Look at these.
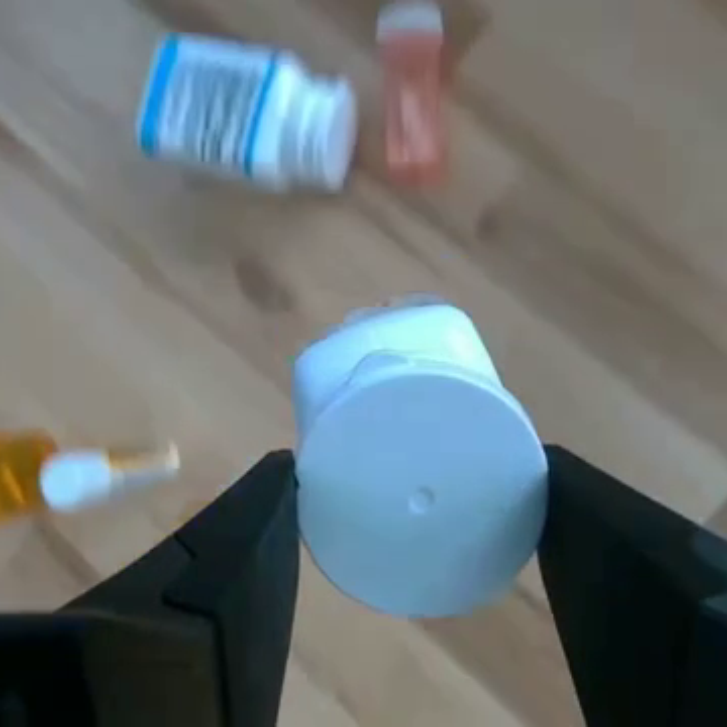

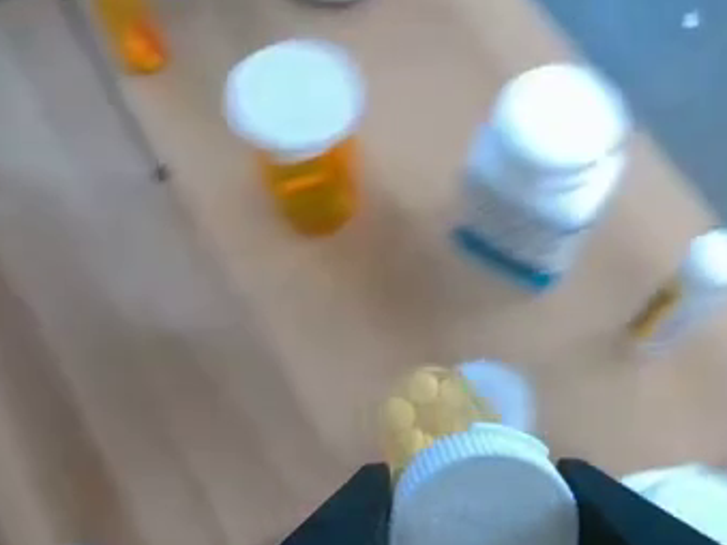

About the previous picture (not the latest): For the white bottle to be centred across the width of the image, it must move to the right.
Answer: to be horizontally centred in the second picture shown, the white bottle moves left.
